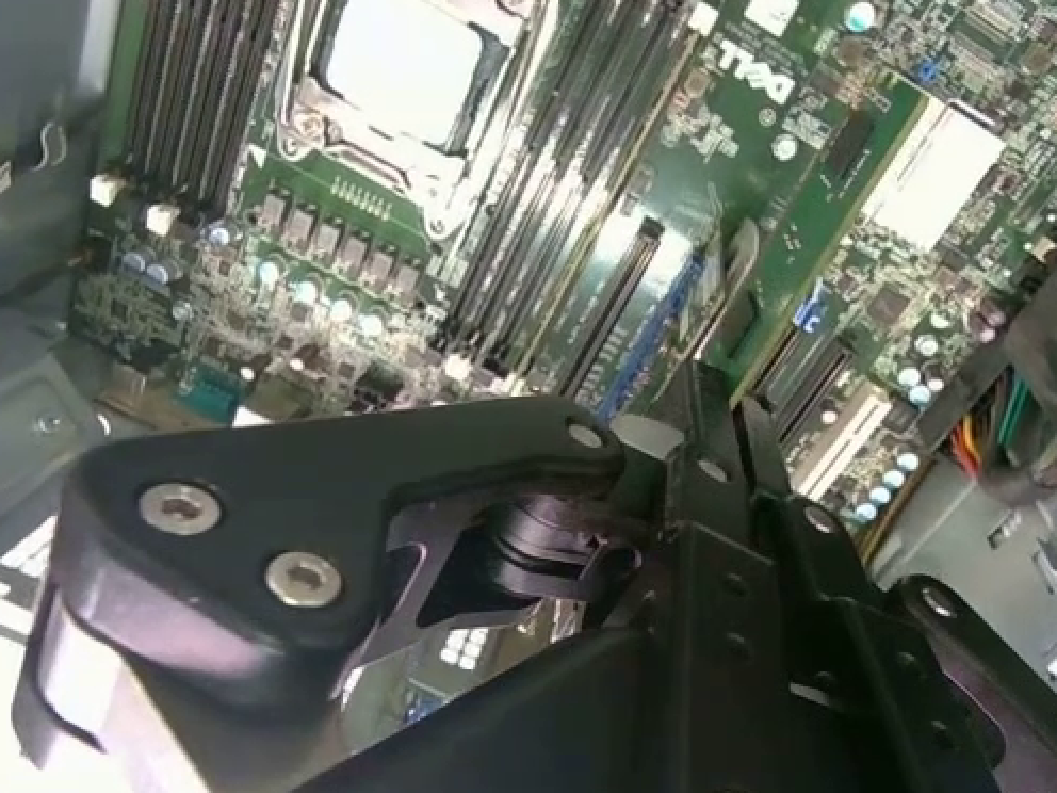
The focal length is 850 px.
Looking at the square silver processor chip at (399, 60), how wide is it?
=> 4.5 cm
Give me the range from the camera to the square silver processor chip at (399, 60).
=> 26.8 cm
